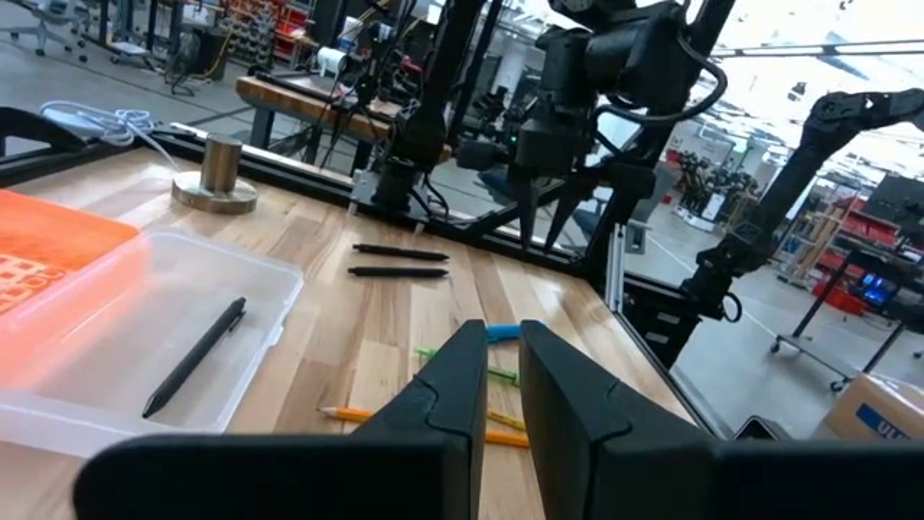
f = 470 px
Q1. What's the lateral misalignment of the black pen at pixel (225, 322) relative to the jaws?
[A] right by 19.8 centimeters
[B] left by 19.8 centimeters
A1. [B] left by 19.8 centimeters

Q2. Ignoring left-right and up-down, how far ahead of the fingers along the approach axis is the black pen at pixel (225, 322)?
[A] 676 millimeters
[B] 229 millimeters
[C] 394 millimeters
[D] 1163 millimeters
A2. [B] 229 millimeters

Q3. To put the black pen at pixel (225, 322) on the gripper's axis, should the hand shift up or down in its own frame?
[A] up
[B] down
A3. [B] down

